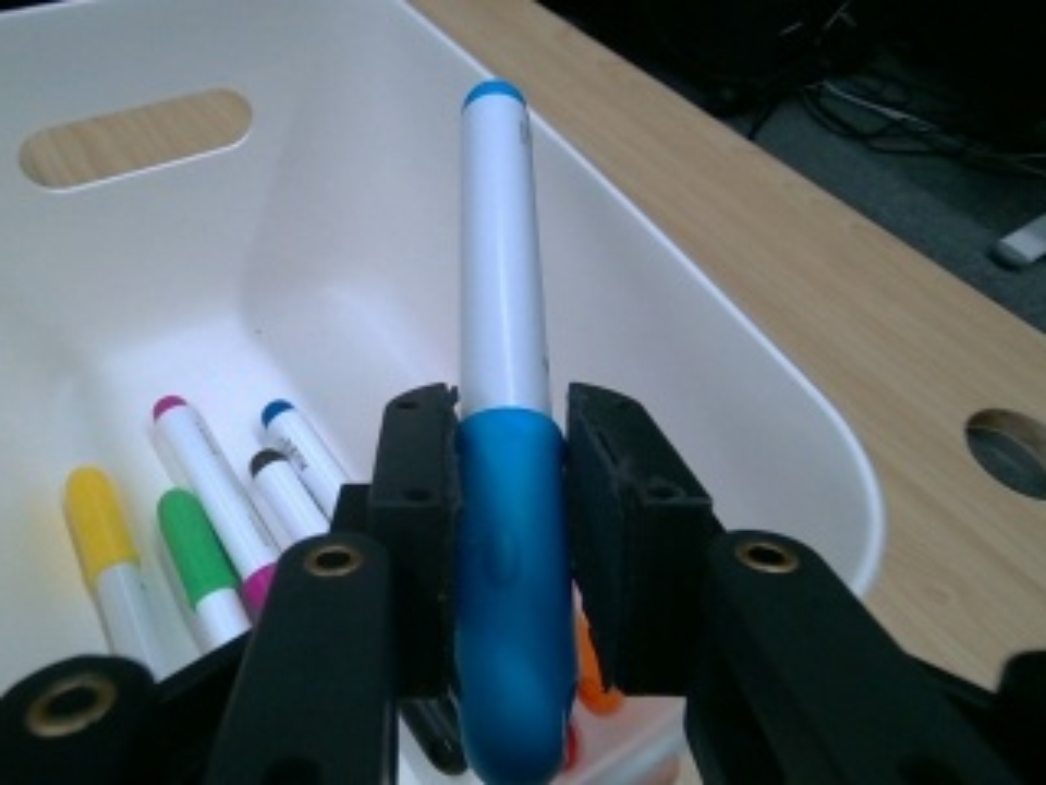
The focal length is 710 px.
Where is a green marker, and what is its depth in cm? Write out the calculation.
Location: (207, 574)
Edges: (178, 574), (227, 556)
Size in pixels = √((227 − 178)² + (574 − 556)²) = 52 px
Physical size ≈ 1.7 cm
Depth = focal length × physical size ÷ size in pixels = 710 × 1.7 ÷ 52 = 23.2 cm
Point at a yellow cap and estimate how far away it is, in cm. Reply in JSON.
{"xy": [96, 524], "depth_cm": 25.2}
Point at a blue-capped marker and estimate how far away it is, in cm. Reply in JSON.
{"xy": [514, 636], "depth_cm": 8.4}
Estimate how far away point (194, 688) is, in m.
0.064
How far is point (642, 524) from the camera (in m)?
0.074
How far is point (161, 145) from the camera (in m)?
0.418
